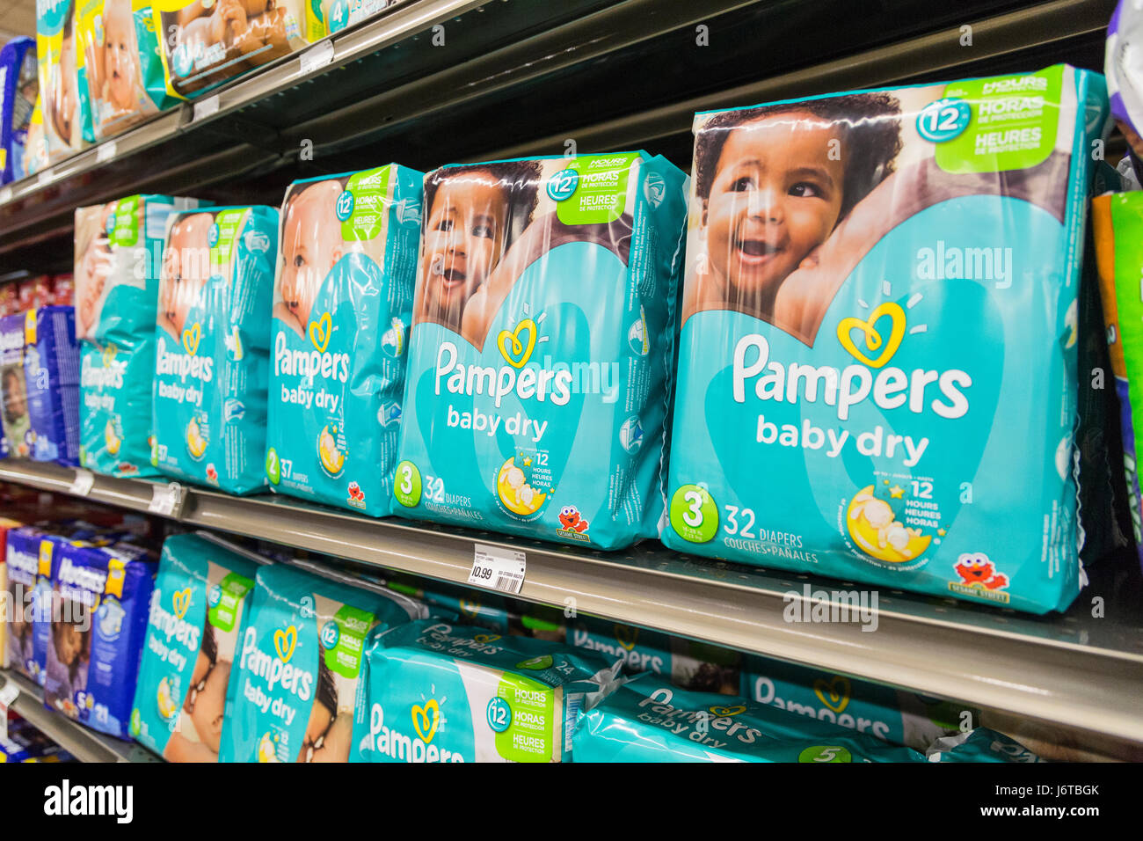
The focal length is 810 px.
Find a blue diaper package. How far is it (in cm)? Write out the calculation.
Location: (891, 335)
Edge pixels: (858, 578), (922, 88)
Size in pixels = sqrt((922 - 858)**2 + (578 - 88)**2) = 494 px
Physical size ~ 23.0 cm
Depth = focal length * physical size / size in pixels = 810 * 23.0 / 494 = 37.7 cm
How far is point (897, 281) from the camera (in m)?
0.375
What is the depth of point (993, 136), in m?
0.357
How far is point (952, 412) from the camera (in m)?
0.361
